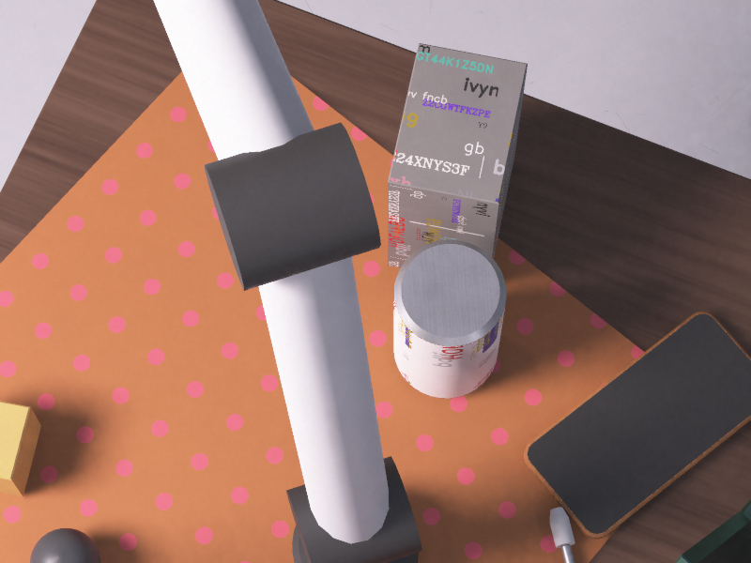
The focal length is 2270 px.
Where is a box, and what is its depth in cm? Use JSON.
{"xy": [453, 151], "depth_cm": 132.7}
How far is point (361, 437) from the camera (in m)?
1.177
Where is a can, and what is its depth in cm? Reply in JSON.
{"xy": [448, 318], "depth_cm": 132.5}
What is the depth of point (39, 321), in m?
1.454
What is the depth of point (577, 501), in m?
1.406
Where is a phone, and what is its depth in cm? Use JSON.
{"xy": [645, 426], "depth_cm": 142.1}
